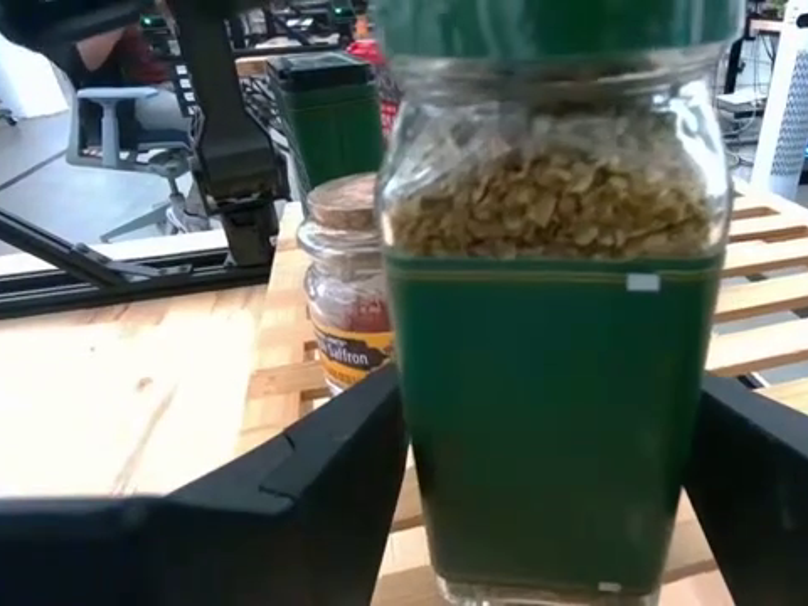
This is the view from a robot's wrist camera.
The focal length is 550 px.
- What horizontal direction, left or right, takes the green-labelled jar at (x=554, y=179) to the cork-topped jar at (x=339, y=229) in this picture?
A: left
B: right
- A
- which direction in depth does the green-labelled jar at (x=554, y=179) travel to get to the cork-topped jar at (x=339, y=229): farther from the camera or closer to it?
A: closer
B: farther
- B
